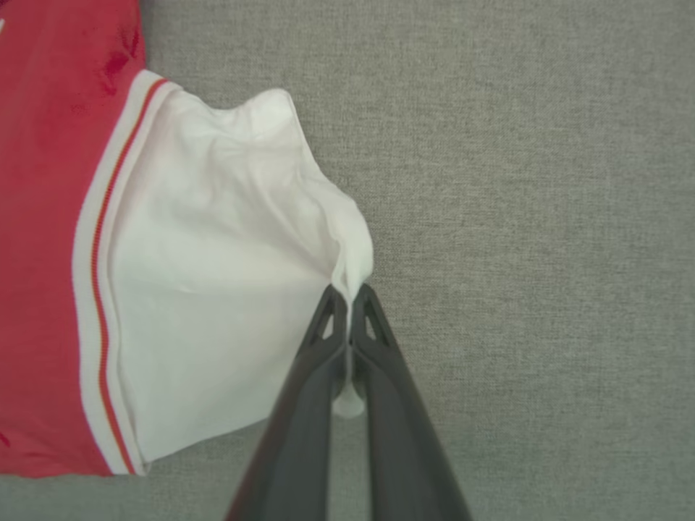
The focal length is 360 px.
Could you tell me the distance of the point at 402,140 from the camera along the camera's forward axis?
0.147 m

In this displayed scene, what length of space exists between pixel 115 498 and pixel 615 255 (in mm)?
237

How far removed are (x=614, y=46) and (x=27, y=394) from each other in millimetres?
287

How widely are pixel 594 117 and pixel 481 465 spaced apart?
157 mm

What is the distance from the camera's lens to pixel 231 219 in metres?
0.130

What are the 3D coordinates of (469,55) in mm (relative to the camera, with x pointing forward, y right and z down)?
(150, 52, -87)

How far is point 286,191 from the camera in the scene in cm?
12.1

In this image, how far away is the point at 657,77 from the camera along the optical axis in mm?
155

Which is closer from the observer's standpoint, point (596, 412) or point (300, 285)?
point (300, 285)

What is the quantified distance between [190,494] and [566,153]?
0.705 feet

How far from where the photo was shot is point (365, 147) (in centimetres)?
14.6

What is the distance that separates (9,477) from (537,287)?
9.63 inches

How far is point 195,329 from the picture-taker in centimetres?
13.6

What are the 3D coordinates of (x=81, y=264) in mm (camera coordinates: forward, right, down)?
(129, -101, 2)

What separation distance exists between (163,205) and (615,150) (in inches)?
7.39

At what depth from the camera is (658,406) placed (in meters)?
0.153

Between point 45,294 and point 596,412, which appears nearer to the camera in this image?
point 45,294

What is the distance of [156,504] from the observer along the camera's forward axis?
14.6 centimetres

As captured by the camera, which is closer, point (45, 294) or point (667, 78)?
point (45, 294)

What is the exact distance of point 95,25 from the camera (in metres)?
0.135

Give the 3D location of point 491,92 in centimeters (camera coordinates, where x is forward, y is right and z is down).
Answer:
(15.0, 6.1, -7.1)
